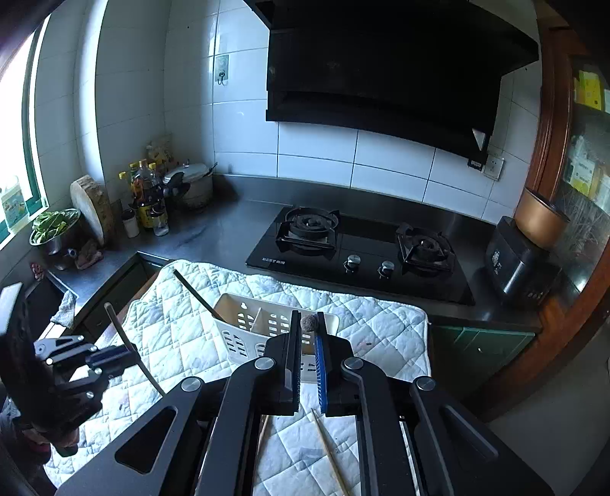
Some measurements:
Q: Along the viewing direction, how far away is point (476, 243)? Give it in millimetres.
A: approx. 908 millimetres
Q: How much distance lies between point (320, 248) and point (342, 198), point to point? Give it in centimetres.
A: approx. 31.4 centimetres
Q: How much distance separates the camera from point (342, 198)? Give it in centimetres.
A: approx. 98.0 centimetres
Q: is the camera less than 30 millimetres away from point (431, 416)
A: no
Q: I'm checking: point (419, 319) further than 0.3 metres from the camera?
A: yes
